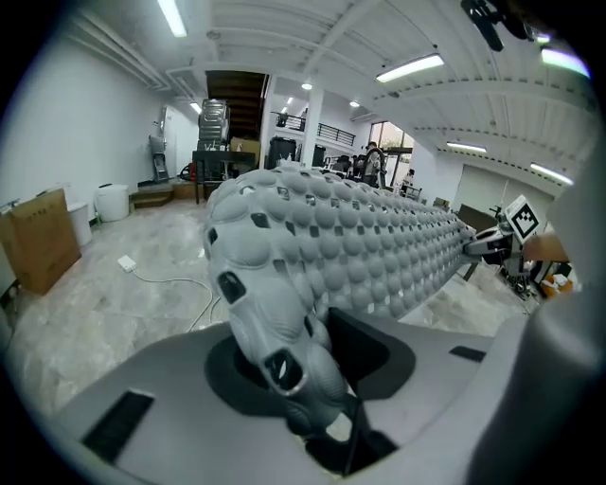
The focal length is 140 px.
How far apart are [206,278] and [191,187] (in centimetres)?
248.9

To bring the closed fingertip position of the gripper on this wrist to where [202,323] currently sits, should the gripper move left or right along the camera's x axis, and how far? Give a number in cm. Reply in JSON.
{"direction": "left", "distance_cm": 46.3}

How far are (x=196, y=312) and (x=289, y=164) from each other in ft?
7.93

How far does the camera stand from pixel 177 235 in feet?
3.56

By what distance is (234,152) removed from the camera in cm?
189.2

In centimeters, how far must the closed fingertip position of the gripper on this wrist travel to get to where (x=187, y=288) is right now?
86.9

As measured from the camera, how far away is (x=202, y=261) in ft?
2.79

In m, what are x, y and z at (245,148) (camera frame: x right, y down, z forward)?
(-1.132, -1.707, 2.272)

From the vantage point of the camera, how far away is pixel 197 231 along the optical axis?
3.988 ft

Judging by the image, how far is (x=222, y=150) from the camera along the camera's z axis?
6.805 ft

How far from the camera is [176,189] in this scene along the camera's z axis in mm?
2098

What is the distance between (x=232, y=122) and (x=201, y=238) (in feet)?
12.46

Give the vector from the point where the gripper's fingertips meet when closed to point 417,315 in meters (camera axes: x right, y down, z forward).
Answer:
(0.662, 0.409, 0.570)

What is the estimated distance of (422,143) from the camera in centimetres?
360.0

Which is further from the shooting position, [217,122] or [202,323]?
[217,122]

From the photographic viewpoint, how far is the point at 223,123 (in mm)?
2102

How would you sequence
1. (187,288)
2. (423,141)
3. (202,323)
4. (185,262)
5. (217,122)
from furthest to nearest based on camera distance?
1. (423,141)
2. (217,122)
3. (185,262)
4. (187,288)
5. (202,323)

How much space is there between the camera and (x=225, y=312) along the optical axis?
1.874ft

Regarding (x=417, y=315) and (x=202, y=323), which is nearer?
(x=202, y=323)

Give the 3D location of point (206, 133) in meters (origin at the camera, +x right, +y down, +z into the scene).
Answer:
(-1.908, -2.050, 2.020)

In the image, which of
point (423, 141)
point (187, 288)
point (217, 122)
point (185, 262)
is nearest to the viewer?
point (187, 288)

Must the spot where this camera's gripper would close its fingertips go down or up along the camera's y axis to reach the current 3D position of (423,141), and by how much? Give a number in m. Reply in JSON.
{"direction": "up", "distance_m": 3.454}

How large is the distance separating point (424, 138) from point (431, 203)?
2476 mm

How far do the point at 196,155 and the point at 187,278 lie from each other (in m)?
2.04

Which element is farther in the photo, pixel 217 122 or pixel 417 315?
pixel 217 122

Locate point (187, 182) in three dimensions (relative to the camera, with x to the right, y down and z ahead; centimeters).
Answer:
(-242.4, -117.1, 228.3)

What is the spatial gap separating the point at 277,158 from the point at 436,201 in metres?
5.75
